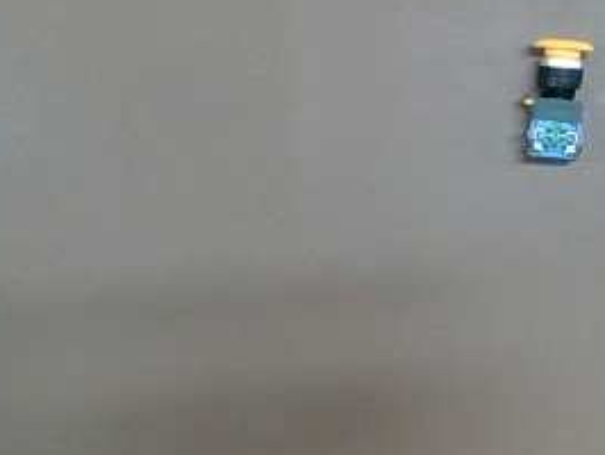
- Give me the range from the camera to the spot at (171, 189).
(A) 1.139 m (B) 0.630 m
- B
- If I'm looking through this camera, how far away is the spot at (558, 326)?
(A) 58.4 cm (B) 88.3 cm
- A
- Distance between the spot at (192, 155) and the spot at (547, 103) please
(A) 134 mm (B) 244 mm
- B
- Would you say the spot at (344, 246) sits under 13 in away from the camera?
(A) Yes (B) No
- B
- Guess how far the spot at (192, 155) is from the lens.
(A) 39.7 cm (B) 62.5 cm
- B
